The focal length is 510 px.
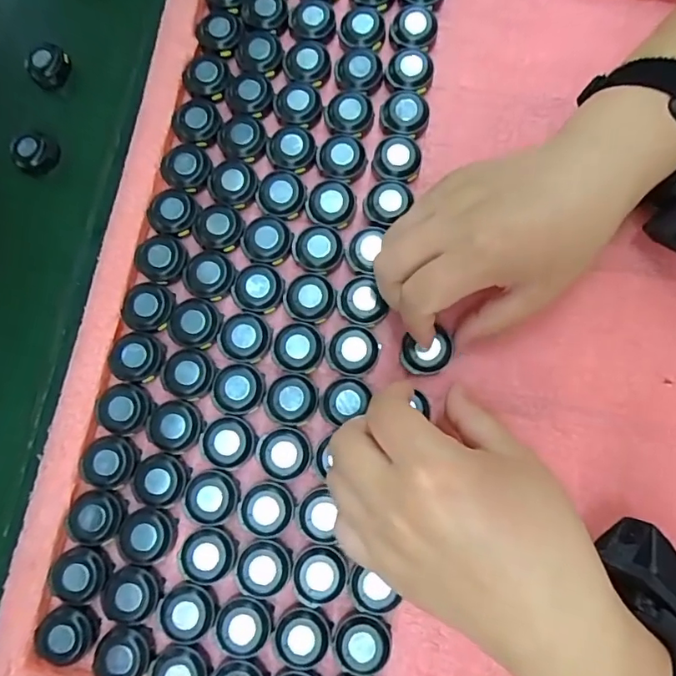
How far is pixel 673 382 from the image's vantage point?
29.3 cm

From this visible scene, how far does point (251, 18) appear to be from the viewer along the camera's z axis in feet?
1.10

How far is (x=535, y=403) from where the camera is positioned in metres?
0.30

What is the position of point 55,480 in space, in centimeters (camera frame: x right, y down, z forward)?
(-15.7, 7.9, 28.5)

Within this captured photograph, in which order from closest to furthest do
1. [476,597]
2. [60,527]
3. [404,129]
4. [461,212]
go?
1. [476,597]
2. [461,212]
3. [60,527]
4. [404,129]

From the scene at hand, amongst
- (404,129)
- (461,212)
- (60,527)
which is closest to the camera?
(461,212)

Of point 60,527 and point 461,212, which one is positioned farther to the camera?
point 60,527

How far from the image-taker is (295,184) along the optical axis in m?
0.31

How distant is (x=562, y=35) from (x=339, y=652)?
39.4 cm

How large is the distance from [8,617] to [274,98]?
0.34 meters

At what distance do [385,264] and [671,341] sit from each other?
17.5cm

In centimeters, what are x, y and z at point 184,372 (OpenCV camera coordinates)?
(-8.9, 2.0, 29.5)

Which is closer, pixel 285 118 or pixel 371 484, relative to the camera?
pixel 371 484

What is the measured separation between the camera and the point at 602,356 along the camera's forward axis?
29.5 cm

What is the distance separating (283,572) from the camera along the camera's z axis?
0.27 metres

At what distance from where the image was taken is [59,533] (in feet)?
0.92

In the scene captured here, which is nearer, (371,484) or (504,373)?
(371,484)

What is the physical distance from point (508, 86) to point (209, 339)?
24.9 centimetres

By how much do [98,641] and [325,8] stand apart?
403 mm

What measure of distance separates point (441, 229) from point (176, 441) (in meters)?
0.18

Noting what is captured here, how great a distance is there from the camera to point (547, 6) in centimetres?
33.9

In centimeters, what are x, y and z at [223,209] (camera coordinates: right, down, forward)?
(-7.0, -7.9, 31.4)

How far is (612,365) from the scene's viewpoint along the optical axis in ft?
0.97
